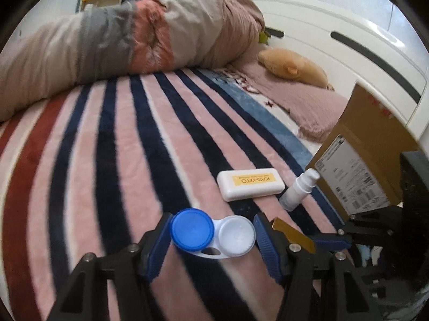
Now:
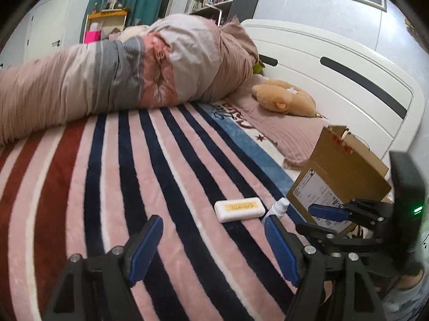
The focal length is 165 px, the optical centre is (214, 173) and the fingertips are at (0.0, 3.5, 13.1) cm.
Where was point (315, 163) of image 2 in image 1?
[345, 128]
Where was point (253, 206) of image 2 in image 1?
[269, 179]
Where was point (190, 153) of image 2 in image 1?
[185, 114]
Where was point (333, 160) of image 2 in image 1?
[369, 125]
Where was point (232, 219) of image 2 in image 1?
[242, 196]
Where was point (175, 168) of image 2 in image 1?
[166, 130]
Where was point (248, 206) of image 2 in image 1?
[263, 179]
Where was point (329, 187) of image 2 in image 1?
[362, 160]
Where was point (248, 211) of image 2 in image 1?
[264, 185]
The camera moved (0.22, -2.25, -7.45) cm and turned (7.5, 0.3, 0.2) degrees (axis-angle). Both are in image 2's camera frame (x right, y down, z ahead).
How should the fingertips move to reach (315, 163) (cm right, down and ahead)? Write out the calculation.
In image 1: (345, 128)
Lens distortion: too large to triangulate
Depth by eye ≈ 24.9 cm
Right of the camera ≈ 17.6 cm
Down from the camera ≈ -1.8 cm
Offset = (right, down, depth) - fingertips = (17.6, -1.8, 24.9) - (0.0, 3.5, 13.1) = (17.6, -5.3, 11.8) cm
Between the fingers? no
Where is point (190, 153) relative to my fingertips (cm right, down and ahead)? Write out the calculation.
In image 1: (185, 114)
Lens distortion: too large to triangulate
Depth by eye ≈ 36.1 cm
Right of the camera = (x - centre x) * depth / focal length = (190 - 214) * 36.1 / 165 = -5.3 cm
Down from the camera = (y - centre y) * depth / focal length = (153 - 173) * 36.1 / 165 = -4.4 cm
Offset = (right, down, depth) - fingertips = (-5.3, -4.4, 36.1) - (0.0, 3.5, 13.1) = (-5.3, -7.9, 23.0) cm
Between the fingers? no
